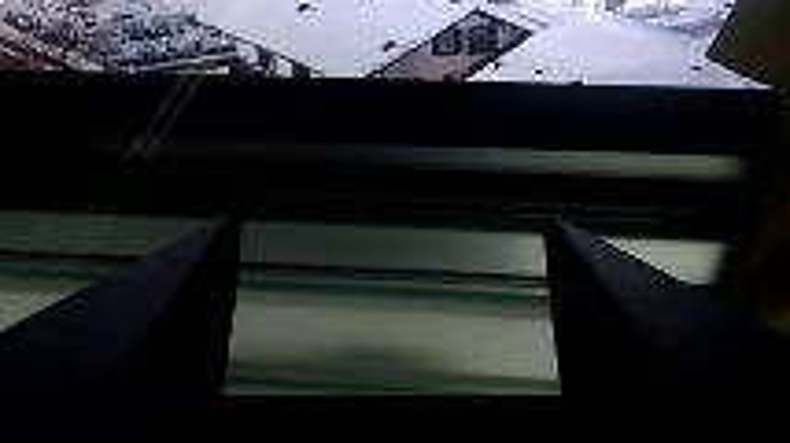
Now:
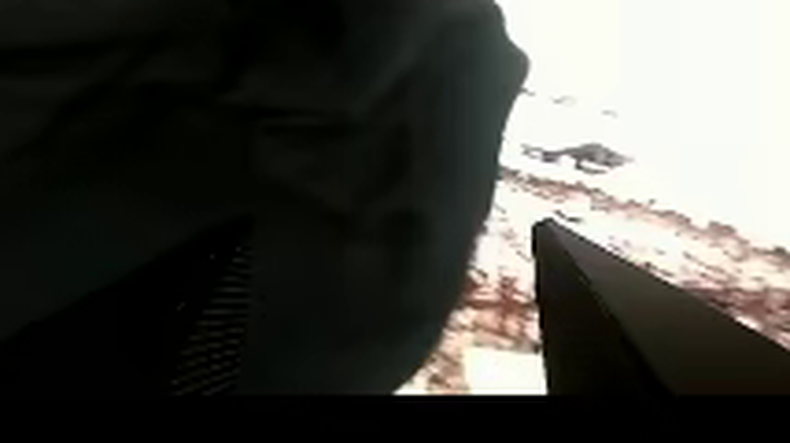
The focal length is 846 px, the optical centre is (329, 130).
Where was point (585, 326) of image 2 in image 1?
on the gripper
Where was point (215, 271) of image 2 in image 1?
on the gripper
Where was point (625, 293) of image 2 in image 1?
on the gripper
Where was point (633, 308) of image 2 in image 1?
on the gripper
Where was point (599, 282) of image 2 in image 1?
on the gripper
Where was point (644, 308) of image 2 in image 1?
on the gripper
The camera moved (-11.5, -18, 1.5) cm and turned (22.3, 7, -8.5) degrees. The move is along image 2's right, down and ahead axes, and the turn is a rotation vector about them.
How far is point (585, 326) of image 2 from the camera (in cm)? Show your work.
Match in image 1: it moves with the camera, so can't triangulate
Estimated depth ≈ 14.7 cm
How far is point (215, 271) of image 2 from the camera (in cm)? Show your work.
Match in image 1: it moves with the camera, so can't triangulate
Estimated depth ≈ 15.6 cm
